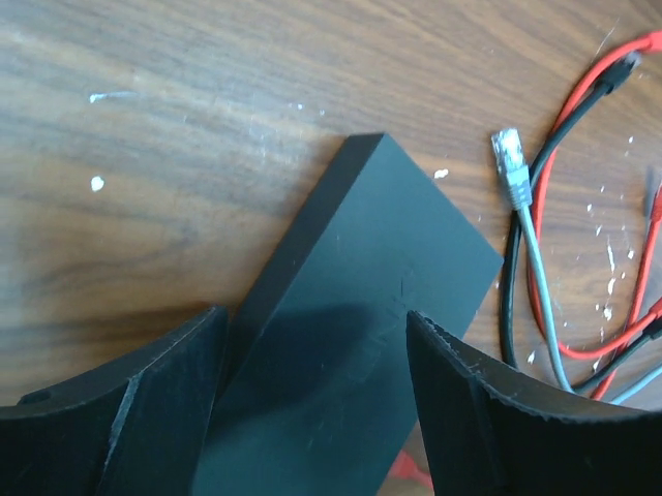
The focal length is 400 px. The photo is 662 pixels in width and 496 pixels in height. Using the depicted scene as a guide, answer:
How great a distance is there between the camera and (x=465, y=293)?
0.631 feet

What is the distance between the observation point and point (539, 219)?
0.806 ft

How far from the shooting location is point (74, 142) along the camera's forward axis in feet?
0.396

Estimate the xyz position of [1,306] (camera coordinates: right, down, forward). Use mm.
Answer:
(-100, 16, 119)

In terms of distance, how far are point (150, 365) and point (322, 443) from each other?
95 millimetres

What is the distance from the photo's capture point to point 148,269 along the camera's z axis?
5.45 inches

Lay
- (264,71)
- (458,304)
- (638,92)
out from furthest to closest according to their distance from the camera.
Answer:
(638,92) → (458,304) → (264,71)

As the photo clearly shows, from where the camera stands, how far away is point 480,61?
20.3cm

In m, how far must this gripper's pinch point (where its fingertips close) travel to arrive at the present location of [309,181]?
0.056

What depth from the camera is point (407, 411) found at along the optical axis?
0.185 m

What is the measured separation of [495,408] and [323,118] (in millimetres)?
128

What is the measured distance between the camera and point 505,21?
0.208 m

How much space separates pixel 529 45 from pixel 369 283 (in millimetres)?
168

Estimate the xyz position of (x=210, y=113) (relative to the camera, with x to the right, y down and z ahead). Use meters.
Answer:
(-0.044, -0.048, 0.140)

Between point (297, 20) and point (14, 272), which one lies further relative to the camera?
point (297, 20)

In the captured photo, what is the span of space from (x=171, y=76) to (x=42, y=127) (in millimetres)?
41

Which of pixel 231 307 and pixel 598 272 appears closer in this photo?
pixel 231 307

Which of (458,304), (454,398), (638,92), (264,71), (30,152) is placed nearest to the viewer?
(454,398)

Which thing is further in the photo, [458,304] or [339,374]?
[458,304]

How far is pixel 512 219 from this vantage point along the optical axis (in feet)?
0.790

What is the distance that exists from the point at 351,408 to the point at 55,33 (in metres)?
0.162

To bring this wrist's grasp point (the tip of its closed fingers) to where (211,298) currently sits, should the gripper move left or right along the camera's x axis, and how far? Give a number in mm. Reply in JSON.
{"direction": "left", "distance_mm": 40}

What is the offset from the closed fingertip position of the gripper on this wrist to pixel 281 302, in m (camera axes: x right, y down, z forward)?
(-0.011, -0.007, -0.008)

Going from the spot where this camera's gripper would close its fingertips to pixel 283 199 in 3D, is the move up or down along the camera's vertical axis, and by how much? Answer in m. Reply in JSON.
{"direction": "up", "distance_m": 0.045}

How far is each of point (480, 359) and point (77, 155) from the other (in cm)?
12.9

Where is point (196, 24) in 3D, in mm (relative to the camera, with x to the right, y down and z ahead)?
(-47, -75, 132)

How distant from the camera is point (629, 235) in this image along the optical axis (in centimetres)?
32.8
